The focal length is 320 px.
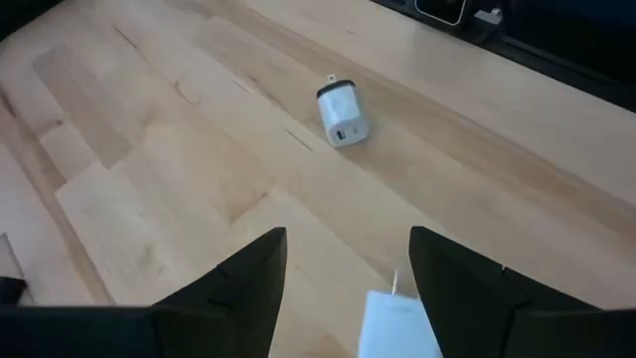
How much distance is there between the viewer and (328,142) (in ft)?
0.77

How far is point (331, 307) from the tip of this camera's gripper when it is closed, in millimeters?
89

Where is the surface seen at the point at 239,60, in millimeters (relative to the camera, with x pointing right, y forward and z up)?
(-75, 296, 113)

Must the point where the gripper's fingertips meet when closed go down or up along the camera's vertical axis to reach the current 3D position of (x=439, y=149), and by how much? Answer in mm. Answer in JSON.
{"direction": "up", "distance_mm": 41}

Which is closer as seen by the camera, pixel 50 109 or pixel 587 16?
pixel 587 16

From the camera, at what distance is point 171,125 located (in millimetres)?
273

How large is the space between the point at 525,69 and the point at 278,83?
0.19 metres

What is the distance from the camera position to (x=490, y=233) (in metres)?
0.18

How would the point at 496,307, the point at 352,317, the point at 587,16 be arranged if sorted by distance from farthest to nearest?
the point at 587,16 > the point at 352,317 > the point at 496,307

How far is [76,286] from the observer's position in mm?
216

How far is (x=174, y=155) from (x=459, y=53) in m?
0.24

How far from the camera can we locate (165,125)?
274 mm

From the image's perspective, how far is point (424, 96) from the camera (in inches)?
9.33

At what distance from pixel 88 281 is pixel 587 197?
0.32 m

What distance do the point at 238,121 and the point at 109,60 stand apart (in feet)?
0.62

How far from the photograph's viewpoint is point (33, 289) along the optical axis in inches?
8.71

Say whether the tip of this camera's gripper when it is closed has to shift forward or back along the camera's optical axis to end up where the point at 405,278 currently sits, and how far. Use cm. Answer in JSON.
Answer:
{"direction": "forward", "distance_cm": 7.2}

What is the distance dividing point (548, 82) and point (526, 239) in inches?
4.72

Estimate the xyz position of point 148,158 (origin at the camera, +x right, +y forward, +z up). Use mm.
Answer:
(-140, 260, 19)

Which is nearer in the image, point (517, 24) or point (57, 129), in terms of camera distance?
point (517, 24)

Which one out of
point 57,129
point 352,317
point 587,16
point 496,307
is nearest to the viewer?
point 496,307

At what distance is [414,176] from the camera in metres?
0.21

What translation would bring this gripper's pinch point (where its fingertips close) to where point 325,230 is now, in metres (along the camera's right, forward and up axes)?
(-0.007, 0.094, -0.011)

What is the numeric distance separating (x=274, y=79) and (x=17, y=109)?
0.889 ft

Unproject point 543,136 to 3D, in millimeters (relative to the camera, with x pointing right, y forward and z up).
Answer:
(143, 205, 29)

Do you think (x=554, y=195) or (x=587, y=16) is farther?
(x=587, y=16)

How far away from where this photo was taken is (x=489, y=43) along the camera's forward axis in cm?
24.8
